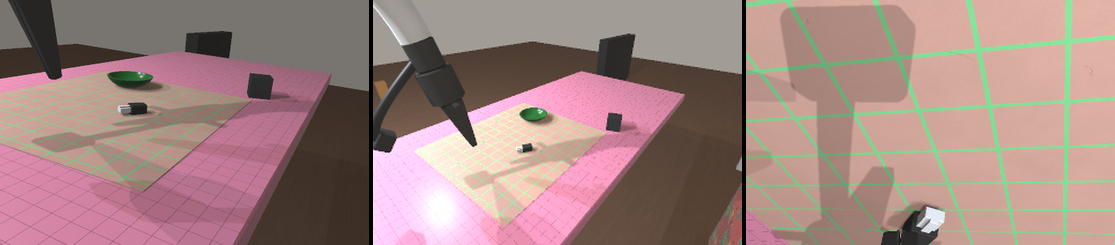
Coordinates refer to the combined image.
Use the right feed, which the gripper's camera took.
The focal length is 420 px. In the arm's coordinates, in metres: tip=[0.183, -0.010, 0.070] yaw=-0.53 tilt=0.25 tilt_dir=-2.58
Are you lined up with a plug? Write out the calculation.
Plug: pixel (925, 225)
Spot straight below the gripper: (928, 89)
Gap right in the image: about -0.001 m
Gap up in the image: about -0.101 m
Image right, in the arm's axes = (cos(yaw), sin(yaw)) = (cos(-0.53), sin(-0.53)) = (0.863, -0.506)
Image up, in the arm's axes = (-sin(yaw), cos(yaw)) = (0.506, 0.863)
Move = gap right * image right + gap up * image up = -0.001 * (0.863, -0.506) + (-0.101) * (0.506, 0.863) = (-0.052, -0.087) m
Target = tip + move = (0.183, -0.010) + (-0.052, -0.087) = (0.131, -0.097) m
Distance to move = sqrt((-0.052)^2 + (-0.087)^2) = 0.101 m
Lined up (within 0.02 m)? 0.101 >= 0.02, so no
